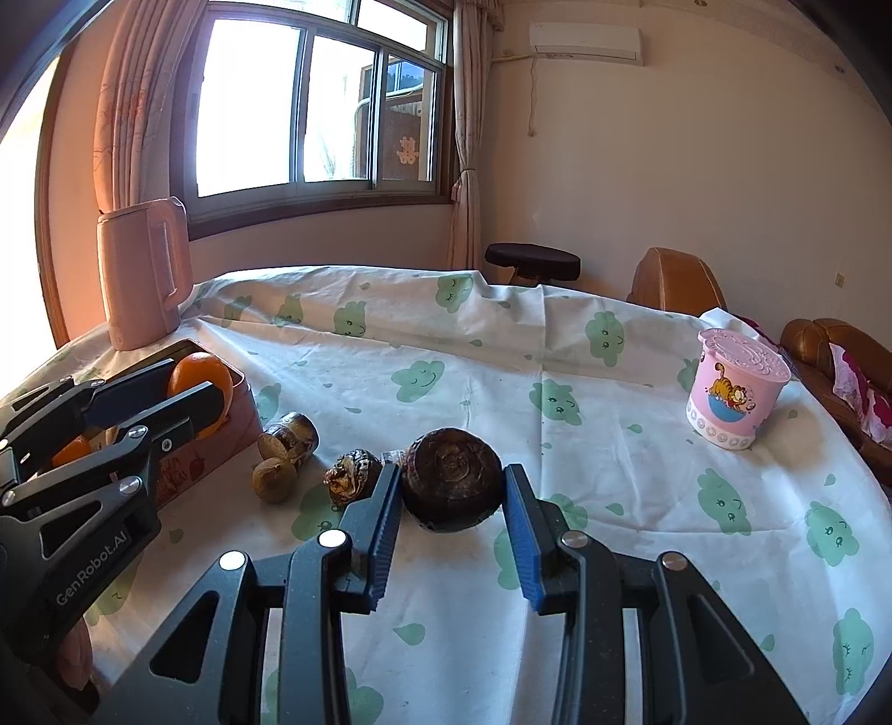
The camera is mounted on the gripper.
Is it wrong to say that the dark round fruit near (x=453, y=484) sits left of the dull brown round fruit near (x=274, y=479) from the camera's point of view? yes
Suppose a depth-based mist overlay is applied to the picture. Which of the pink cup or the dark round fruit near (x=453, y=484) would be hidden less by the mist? the dark round fruit
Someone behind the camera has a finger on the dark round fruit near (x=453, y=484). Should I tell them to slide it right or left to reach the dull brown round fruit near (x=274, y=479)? left
